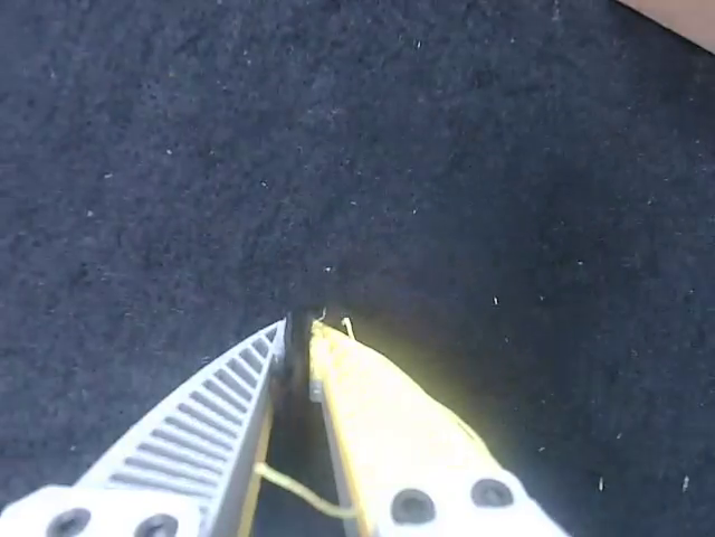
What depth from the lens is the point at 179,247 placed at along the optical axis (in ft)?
0.43

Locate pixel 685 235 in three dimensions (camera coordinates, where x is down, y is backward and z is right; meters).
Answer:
(-0.008, -0.149, 0.100)

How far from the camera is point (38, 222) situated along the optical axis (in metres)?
0.13

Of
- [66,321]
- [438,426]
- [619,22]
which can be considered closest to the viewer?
[438,426]

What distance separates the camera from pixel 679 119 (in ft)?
0.50

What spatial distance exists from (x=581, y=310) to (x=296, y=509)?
9.3 cm

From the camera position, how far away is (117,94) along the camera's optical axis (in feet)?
0.43

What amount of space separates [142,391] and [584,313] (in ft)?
0.39

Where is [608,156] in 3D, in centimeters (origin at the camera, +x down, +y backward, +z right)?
(-3.1, -14.8, 7.6)

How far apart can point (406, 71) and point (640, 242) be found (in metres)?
0.08

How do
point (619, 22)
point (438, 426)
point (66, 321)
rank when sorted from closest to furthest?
point (438, 426) < point (66, 321) < point (619, 22)

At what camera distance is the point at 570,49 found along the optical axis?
15.0 cm

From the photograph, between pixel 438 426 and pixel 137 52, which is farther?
pixel 137 52

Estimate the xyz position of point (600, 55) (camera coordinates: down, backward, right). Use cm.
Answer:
(-6.1, -15.1, 7.6)

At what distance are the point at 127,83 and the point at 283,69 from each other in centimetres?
4.0

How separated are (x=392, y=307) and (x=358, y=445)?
0.174 feet

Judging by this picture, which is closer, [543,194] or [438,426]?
[438,426]

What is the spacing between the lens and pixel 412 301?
137 mm

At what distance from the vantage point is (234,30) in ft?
0.45

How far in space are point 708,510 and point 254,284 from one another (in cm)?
14.4

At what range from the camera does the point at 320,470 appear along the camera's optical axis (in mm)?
124

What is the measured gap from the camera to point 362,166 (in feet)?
0.45
